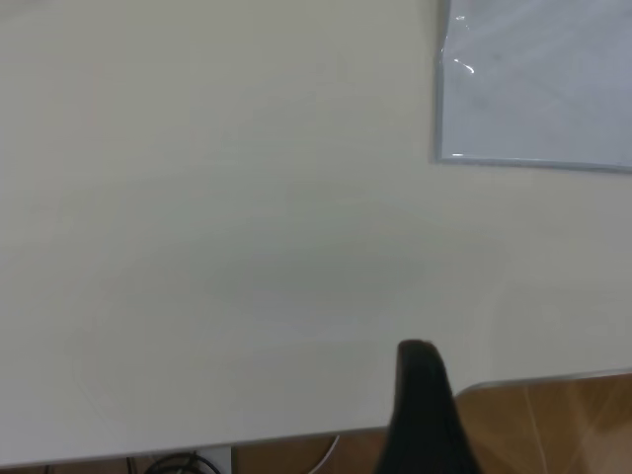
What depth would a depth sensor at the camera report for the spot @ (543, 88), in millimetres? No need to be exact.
569

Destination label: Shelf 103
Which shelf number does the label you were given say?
Shelf 103

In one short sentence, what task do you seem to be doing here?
It isn't clear, but I may be about to handle the shiny grey item on the table.

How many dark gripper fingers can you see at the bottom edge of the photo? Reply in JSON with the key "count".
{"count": 1}

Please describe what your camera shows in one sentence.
A mostly bare, pale tabletop with a flat, shiny grey item at the upper right, a dark gripper finger at the bottom, and a brown floor with cables beyond the table's edge.

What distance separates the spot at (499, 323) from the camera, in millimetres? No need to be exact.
474

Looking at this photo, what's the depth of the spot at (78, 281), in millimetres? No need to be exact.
489

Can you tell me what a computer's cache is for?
It keeps frequently used data close at hand so it can be reached faster.

